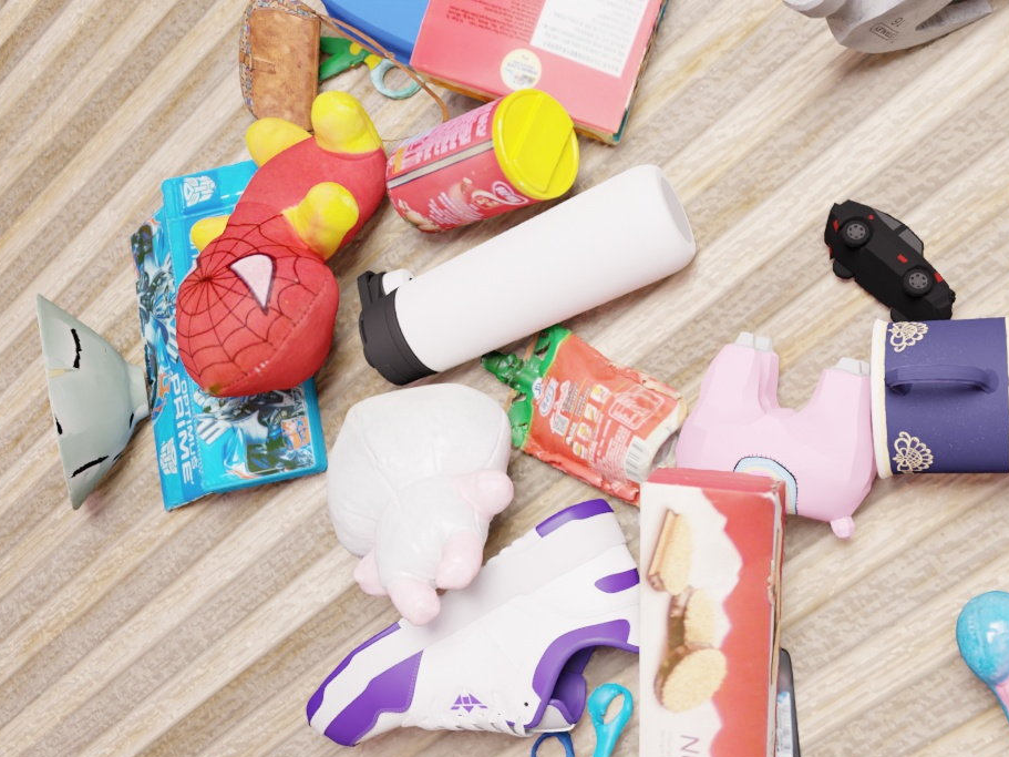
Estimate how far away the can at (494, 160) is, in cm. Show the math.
Opposite edges: (387, 190), (576, 134)
Actual size parallel to the image plane: about 12.7 cm
Size in pixels = sqrt((576 - 387)^2 + (190 - 134)^2) = 197 px
Focal length: about 1020 px
Depth = focal length * actual size / size in pixels = 1020 * 12.7 / 197 = 65.8 cm
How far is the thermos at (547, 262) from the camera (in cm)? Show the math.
Opposite edges: (362, 341), (686, 213)
Actual size parallel to the image plane: about 22.8 cm
Size in pixels = sqrt((686 - 362)^2 + (341 - 213)^2) = 348 px
Depth = focal length * actual size / size in pixels = 1020 * 22.8 / 348 = 66.8 cm
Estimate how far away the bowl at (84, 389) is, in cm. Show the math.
Opposite edges: (42, 296), (75, 509)
Actual size parallel to the image plane: about 17.0 cm
Size in pixels = sqrt((75 - 42)^2 + (509 - 296)^2) = 216 px
Depth = focal length * actual size / size in pixels = 1020 * 17.0 / 216 = 80.3 cm
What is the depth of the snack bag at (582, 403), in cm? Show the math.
Opposite edges: (482, 356), (657, 454)
Actual size parallel to the image plane: about 13.0 cm
Size in pixels = sqrt((657 - 482)^2 + (454 - 356)^2) = 201 px
Depth = focal length * actual size / size in pixels = 1020 * 13.0 / 201 = 66.0 cm
